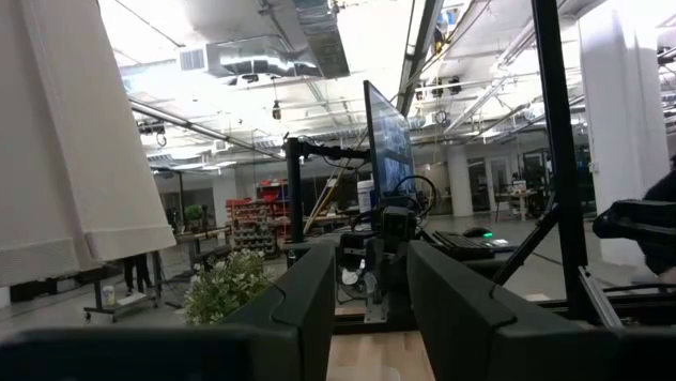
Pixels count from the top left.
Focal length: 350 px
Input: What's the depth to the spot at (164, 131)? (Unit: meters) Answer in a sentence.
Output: The spot at (164, 131) is at a depth of 4.88 m.
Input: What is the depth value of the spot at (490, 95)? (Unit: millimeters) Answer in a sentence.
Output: The spot at (490, 95) lies at roughly 4470 mm from the camera.
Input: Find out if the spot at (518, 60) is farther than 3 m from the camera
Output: Yep
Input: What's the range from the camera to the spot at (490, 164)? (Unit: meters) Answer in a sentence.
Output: The z-distance from the camera to the spot at (490, 164) is 4.91 m.
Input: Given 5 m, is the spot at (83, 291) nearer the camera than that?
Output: Yep
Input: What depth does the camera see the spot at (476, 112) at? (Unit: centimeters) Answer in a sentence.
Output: In this image, the depth of the spot at (476, 112) is roughly 481 cm.
